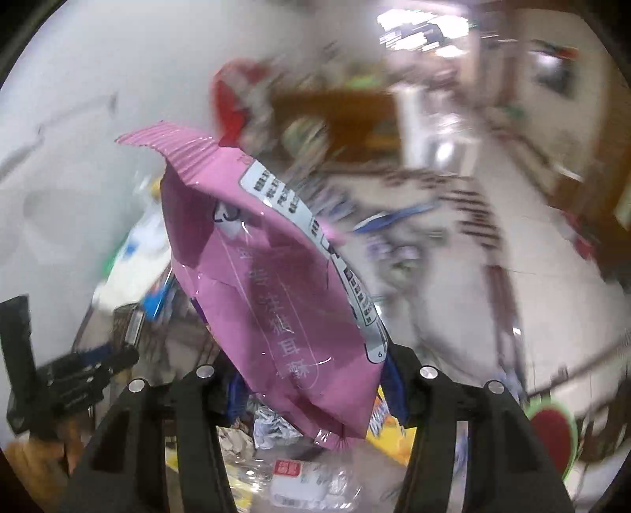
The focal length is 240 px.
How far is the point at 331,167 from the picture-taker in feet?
1.871

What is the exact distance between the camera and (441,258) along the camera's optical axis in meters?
0.351

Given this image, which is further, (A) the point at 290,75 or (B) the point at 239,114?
(A) the point at 290,75

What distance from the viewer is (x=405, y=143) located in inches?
19.70

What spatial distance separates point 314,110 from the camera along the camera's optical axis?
513 mm

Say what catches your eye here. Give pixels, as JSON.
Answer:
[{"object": "clear bottle", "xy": [312, 481]}]

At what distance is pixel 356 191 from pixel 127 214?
0.643 metres

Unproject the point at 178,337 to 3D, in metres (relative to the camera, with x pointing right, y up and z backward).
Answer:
(-0.218, -0.114, -0.331)

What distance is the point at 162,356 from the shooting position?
0.311 meters

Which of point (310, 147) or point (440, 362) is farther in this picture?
point (310, 147)

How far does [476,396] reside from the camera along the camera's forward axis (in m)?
0.062

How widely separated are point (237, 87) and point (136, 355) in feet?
3.400

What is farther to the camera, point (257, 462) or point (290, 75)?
point (290, 75)

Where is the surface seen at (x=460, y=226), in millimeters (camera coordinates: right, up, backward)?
(266, 73, -387)

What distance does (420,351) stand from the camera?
0.269m

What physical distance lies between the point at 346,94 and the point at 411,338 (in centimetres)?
52.9

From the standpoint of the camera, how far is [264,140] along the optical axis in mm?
942

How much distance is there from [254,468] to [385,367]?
9.37 inches
